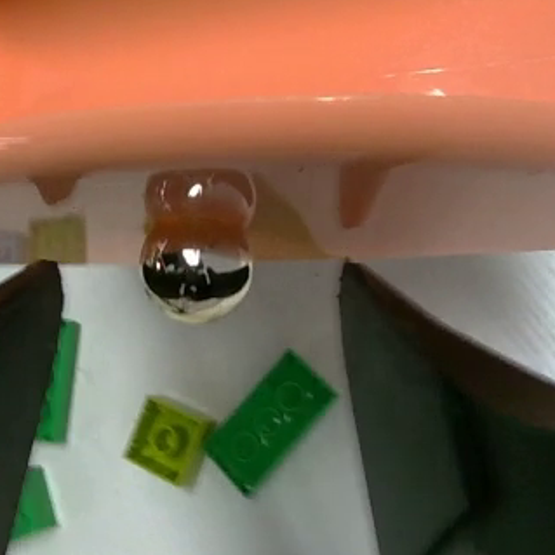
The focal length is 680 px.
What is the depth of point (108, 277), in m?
0.379
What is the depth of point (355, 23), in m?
0.170
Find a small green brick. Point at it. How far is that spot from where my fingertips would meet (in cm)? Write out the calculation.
Where the fingertips would meet: pixel (199, 279), depth ~ 14.9 cm
Small green brick: pixel (253, 441), depth ~ 32.0 cm
Ahead = object depth - fingertip depth = 32.0 - 14.9 = 17.1 cm
Right of the fingertips ~ 1.8 cm
Down from the fingertips ~ 9.5 cm
Straight-line distance = sqrt(ahead**2 + right**2 + down**2) = sqrt(17.1**2 + 1.8**2 + 9.5**2) = 19.6 cm
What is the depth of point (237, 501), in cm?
32.2
